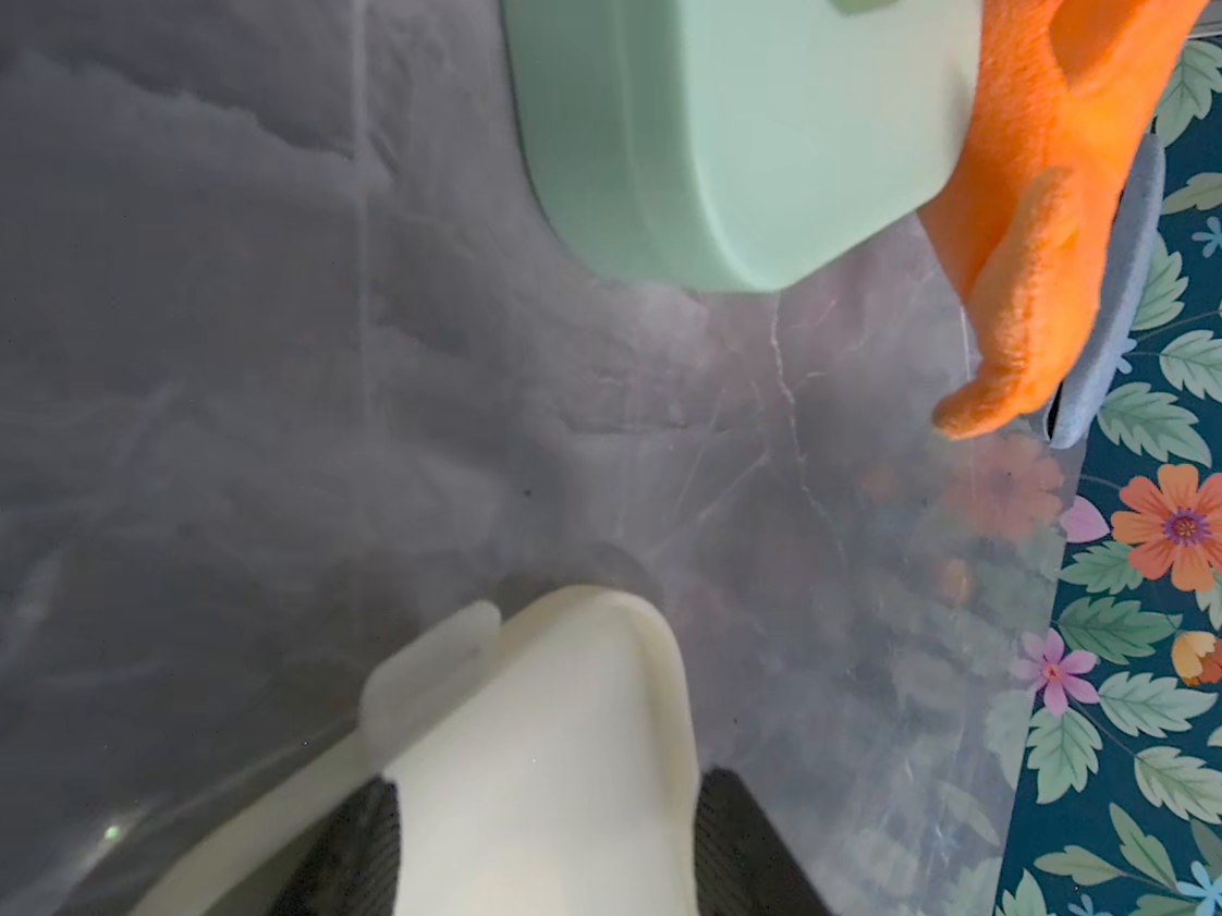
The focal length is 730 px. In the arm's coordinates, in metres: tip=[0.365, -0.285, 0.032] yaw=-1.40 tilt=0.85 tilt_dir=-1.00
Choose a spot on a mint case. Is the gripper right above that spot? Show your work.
Mint case: pixel (724, 75)
Going straight down, the gripper lands at: (469, 741)
Error right in the picture ≈ 0.018 m
Error up in the picture ≈ 0.086 m
Picture right, in the arm's axes = (cos(yaw), sin(yaw)) = (cos(-1.40), sin(-1.40)) = (0.170, -0.985)
Picture up, in the arm's axes = (-sin(yaw), cos(yaw)) = (0.985, 0.170)
Move = error right × picture right + error up × picture up = 0.018 × (0.170, -0.985) + 0.086 × (0.985, 0.170) = (0.088, -0.003) m
Goal = tip + move = (0.365, -0.285) + (0.088, -0.003) = (0.453, -0.288) m
Distance to move = √(0.088² + (-0.003)²) = 0.088 m
Lined up (within 0.02 m)? 0.088 ≥ 0.02, so no
